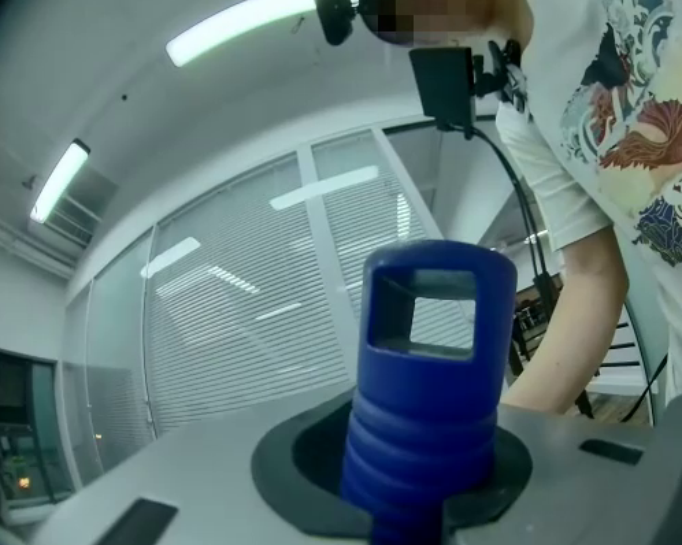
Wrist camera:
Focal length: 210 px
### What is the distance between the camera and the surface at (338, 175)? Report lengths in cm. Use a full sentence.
The surface at (338, 175) has a depth from the camera of 118.2 cm.

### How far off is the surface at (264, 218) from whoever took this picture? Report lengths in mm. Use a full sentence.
In this image, the depth of the surface at (264, 218) is roughly 1198 mm.

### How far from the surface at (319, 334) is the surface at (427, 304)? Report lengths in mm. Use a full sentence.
A straight line from the surface at (427, 304) to the surface at (319, 334) would be 476 mm long.

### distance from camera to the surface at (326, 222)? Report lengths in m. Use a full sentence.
From the lens, the surface at (326, 222) is about 1.067 m away.

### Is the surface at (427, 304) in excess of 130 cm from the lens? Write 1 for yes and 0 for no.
0

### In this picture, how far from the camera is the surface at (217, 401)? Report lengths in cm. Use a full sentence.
From where the picture was taken, the surface at (217, 401) is about 87.5 cm away.

